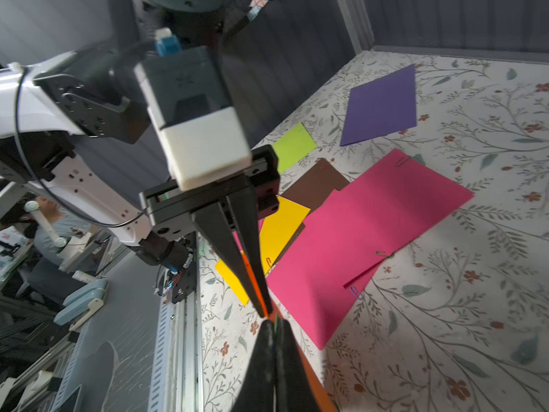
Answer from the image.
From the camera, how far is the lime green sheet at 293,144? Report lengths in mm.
631
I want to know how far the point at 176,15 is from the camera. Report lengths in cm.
14.9
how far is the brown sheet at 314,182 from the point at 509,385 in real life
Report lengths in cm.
37.1
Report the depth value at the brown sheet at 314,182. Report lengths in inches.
19.4
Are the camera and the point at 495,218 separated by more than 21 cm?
Yes.
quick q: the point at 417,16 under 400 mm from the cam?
No.
